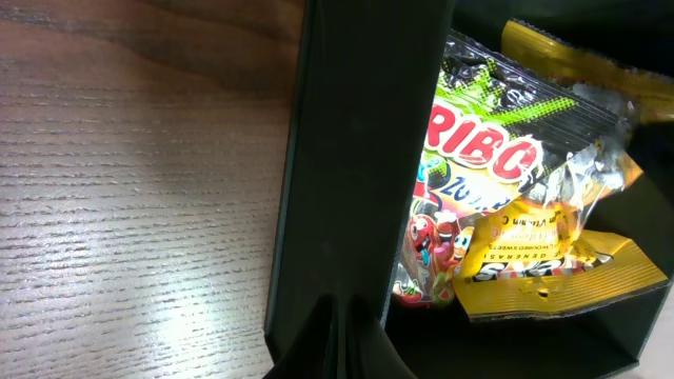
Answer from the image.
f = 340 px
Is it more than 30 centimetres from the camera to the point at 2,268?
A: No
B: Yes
A
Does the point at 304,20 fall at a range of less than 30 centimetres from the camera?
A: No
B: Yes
B
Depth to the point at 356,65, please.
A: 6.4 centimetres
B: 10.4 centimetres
B
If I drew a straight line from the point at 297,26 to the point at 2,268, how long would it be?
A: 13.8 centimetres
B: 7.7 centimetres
A
